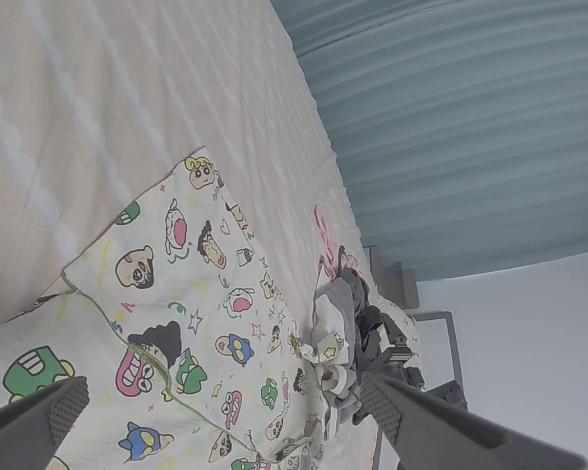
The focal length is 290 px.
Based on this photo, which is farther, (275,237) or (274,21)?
(274,21)

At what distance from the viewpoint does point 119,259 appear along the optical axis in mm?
208

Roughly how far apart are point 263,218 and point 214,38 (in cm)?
34.8

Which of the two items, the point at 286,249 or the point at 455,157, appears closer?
the point at 286,249

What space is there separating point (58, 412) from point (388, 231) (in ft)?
6.538

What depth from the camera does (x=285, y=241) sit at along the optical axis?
56.5 centimetres

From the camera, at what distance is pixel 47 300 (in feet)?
0.480

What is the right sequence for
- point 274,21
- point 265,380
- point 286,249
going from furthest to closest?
point 274,21 > point 286,249 > point 265,380

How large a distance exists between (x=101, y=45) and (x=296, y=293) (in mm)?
506

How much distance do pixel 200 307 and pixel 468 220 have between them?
189.5 cm

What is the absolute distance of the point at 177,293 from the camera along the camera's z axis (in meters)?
0.265

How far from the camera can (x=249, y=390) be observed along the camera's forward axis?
1.146ft

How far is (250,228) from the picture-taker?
1.384 ft

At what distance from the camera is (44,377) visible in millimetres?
125

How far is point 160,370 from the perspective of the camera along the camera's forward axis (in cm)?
22.1

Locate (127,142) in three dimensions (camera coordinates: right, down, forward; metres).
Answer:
(-0.157, -0.092, 0.243)

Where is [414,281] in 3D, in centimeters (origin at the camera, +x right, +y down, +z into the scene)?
(88.3, 32.9, 209.8)

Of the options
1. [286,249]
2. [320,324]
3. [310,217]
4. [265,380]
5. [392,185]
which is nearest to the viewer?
[265,380]

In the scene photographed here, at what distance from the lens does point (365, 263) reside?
158.1 cm

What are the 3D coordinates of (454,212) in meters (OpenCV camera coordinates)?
(0.990, -0.135, 1.731)

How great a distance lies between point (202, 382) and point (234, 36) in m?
0.646

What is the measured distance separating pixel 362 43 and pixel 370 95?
0.830 ft

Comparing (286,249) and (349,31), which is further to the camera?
(349,31)
